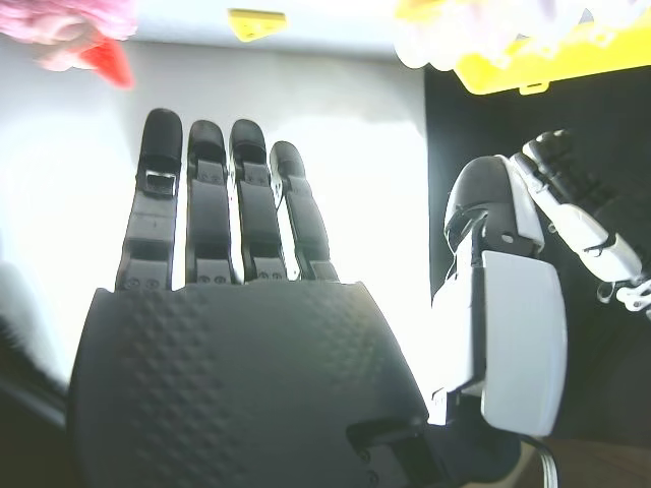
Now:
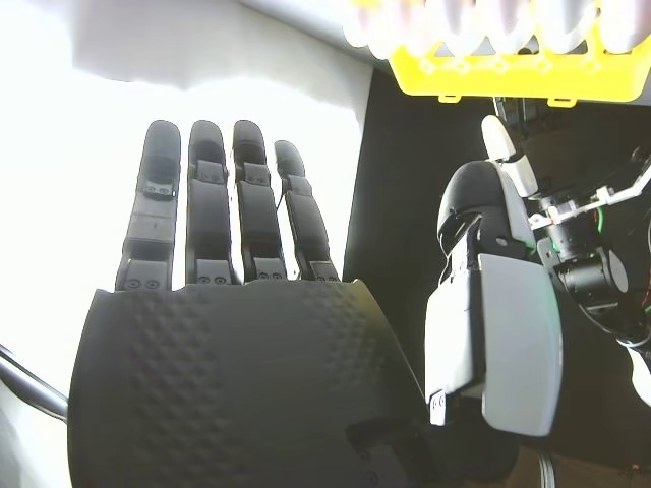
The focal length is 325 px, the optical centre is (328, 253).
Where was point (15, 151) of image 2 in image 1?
[99, 265]
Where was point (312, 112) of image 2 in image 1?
[370, 138]
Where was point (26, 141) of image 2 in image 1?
[107, 252]
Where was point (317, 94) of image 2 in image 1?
[372, 117]
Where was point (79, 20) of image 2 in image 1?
[129, 122]
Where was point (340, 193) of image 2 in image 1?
[416, 215]
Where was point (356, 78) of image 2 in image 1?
[409, 87]
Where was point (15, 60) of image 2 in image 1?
[82, 179]
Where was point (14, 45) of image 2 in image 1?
[78, 165]
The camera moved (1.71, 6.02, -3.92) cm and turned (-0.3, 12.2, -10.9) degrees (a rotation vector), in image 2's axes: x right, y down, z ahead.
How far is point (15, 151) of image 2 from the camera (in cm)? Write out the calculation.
Same point in image 1: (99, 265)
Lens distortion: too large to triangulate
Depth ≈ 30.1 cm
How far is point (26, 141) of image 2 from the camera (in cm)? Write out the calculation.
Same point in image 1: (107, 252)
Lens distortion: too large to triangulate
Depth ≈ 30.5 cm
